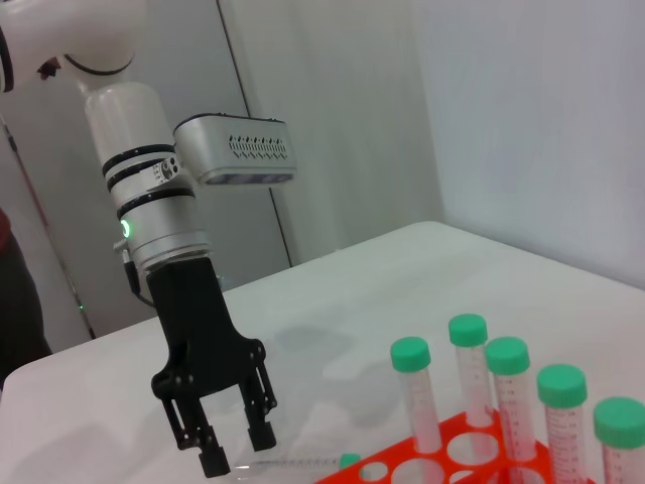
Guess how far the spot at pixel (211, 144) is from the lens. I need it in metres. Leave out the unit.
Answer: 0.405
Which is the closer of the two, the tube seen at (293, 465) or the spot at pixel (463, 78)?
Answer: tube seen at (293, 465)
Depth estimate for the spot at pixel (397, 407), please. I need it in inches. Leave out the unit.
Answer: 20.3
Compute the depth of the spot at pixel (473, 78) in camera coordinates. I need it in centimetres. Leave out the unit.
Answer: 76.8
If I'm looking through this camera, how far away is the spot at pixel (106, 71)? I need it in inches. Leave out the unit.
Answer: 17.7
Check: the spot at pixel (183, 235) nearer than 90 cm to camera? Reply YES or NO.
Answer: YES
